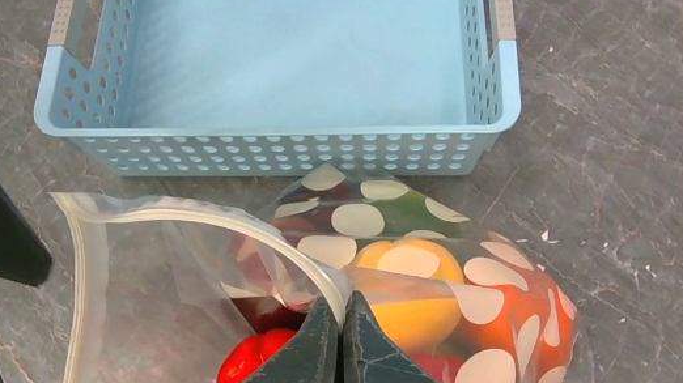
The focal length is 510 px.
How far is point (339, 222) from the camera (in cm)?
27.0
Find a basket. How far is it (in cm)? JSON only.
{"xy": [283, 147], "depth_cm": 33.2}
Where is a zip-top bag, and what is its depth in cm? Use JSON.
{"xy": [361, 218], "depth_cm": 27.4}
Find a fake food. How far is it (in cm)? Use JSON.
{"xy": [407, 297], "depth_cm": 21.3}
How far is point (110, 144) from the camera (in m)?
0.324
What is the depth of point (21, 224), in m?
0.206
